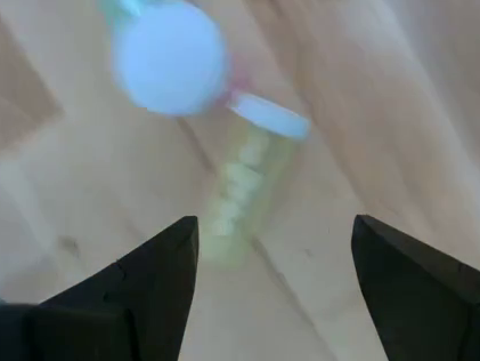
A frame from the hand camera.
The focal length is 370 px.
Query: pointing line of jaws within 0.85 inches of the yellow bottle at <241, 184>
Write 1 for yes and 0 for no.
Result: 1
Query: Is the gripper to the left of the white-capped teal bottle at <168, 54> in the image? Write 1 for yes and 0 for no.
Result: 0
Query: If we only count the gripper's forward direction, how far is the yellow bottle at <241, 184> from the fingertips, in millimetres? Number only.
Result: 44
